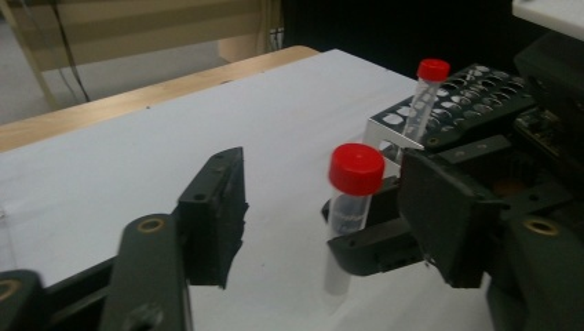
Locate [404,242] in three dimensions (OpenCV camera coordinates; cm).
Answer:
(4.5, 3.1, 11.9)

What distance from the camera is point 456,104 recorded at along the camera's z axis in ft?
0.987

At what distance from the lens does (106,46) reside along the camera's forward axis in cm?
131.1

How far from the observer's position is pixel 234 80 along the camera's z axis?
0.479m

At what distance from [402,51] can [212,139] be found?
91.4cm

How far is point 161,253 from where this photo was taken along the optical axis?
6.1cm

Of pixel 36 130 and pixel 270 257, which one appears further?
pixel 36 130

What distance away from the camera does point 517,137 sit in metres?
0.134

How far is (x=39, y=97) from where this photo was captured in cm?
170.6

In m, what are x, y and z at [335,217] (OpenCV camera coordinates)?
(0.018, 0.022, 0.127)

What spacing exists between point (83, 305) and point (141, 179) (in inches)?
10.26

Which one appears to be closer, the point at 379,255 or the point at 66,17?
the point at 379,255

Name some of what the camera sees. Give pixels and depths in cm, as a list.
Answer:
- red-capped tube [349,213]: 12.0 cm

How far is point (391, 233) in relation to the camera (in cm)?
11.9

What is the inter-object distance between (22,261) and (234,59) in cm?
208.7

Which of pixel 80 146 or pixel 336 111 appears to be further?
pixel 336 111

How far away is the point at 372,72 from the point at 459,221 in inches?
20.34

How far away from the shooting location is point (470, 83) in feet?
1.121
